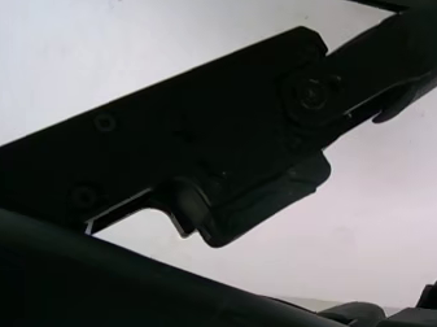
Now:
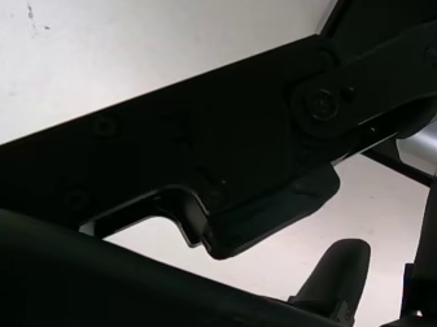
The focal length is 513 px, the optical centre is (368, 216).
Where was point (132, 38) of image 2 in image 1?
out of view
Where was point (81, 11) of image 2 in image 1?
out of view
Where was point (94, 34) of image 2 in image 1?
out of view
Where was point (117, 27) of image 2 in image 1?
out of view
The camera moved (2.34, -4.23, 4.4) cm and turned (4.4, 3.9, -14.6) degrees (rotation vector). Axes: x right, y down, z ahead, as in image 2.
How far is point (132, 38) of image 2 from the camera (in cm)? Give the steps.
In image 1: out of view, so can't triangulate
Depth ~ 21.5 cm
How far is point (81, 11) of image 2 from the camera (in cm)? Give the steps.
In image 1: out of view, so can't triangulate
Depth ~ 20.8 cm
